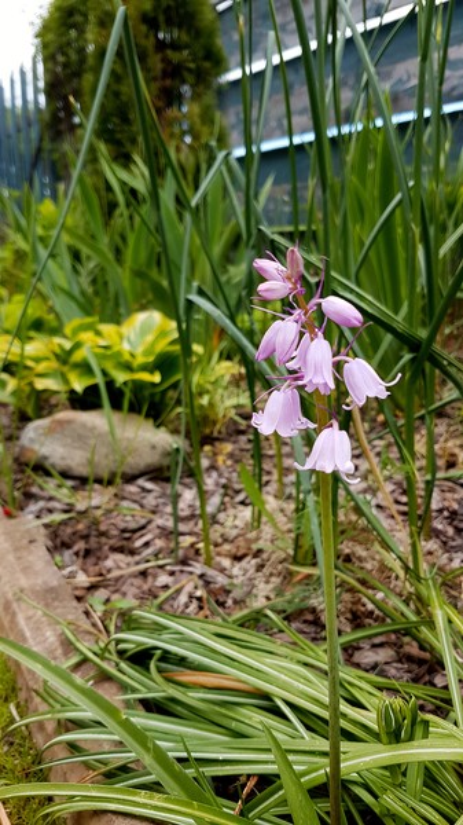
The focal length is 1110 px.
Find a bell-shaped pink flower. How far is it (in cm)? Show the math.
Position in the image: (331, 454)
Endpoints: (326, 428), (349, 483)
Apparent span = √((349 − 326)² + (483 − 428)²) = 60 px
True span ≈ 2.3 cm
Distance = focal length × true span / apparent span = 1110 × 2.3 / 60 = 42.5 cm
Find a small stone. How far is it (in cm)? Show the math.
Position in the image: (96, 444)
Endpoints: (19, 440), (172, 448)
Apparent span = √((172 − 19)² + (448 − 440)²) = 153 px
True span ≈ 15.4 cm
Distance = focal length × true span / apparent span = 1110 × 15.4 / 153 = 111.7 cm
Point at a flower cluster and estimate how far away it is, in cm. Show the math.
Position in the image: (311, 363)
Endpoints: (289, 250), (349, 481)
Apparent span = √((349 − 289)² + (481 − 250)²) = 239 px
True span ≈ 9.1 cm
Distance = focal length × true span / apparent span = 1110 × 9.1 / 239 = 42.3 cm
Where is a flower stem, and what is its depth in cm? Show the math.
Position in the image: (330, 633)
Endpoints: (318, 393), (338, 822)
Apparent span = √((338 − 318)² + (822 − 393)²) = 429 px
True span ≈ 17.4 cm
Distance = focal length × true span / apparent span = 1110 × 17.4 / 429 = 45.0 cm
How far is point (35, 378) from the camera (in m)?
1.215
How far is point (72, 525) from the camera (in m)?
0.994
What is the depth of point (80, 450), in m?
1.118
